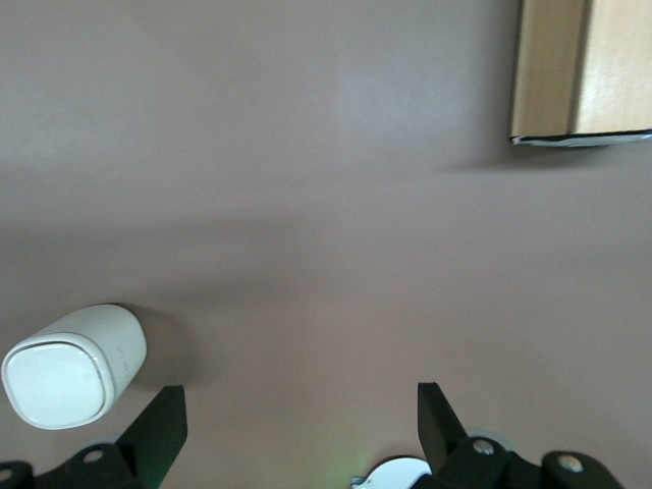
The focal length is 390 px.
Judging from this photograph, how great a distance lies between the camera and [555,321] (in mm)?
646

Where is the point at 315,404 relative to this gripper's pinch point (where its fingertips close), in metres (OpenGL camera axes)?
(-0.016, -0.219, -0.511)

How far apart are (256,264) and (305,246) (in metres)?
0.081

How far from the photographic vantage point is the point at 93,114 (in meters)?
0.550

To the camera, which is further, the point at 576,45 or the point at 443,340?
the point at 443,340

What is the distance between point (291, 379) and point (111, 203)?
39.4 centimetres

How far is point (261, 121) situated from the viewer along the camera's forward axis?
56.0 centimetres

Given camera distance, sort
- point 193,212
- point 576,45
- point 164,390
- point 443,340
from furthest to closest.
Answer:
point 443,340 → point 193,212 → point 576,45 → point 164,390

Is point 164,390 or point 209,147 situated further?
point 209,147

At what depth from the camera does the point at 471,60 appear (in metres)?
0.550

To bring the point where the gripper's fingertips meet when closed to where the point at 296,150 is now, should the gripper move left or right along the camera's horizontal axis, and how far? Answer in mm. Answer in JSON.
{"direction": "left", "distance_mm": 39}

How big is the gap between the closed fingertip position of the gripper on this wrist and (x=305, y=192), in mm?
451

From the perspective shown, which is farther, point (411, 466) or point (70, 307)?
point (411, 466)

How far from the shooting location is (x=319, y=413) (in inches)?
26.38

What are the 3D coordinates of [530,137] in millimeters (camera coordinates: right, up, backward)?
(269, 146, -524)

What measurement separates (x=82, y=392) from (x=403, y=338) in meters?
0.464

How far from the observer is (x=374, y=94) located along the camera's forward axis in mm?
556

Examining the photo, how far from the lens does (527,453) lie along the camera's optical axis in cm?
70.3

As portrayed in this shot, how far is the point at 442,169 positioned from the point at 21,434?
0.819 meters

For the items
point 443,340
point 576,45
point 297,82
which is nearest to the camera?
point 576,45

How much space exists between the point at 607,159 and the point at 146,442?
0.697 metres

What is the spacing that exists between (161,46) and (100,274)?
1.143ft

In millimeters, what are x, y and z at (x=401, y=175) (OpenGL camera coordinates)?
(106, 103, -584)

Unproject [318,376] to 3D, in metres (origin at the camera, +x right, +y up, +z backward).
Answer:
(-0.020, -0.219, -0.654)

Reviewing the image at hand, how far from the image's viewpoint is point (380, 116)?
22.19 inches

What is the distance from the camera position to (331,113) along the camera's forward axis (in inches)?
22.08

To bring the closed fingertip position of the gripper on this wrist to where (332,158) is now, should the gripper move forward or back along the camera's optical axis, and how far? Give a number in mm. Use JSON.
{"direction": "forward", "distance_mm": 420}
